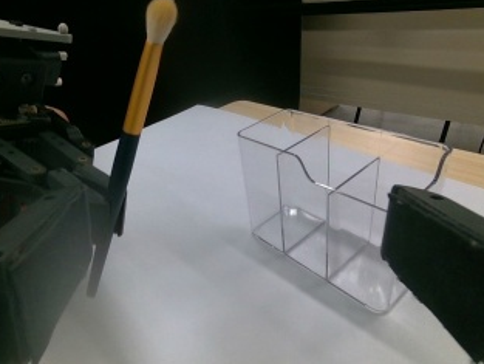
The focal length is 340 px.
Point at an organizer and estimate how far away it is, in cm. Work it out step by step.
Pixel: (325, 164)
Edges: (312, 272), (349, 124)
Size in the image = sqrt((349 - 312)**2 + (272 - 124)**2) = 153 px
True size ~ 11.2 cm
Distance = focal length * true size / size in the image = 340 * 11.2 / 153 = 24.9 cm
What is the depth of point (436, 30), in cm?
116.5
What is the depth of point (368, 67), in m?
1.398
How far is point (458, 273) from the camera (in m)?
0.063
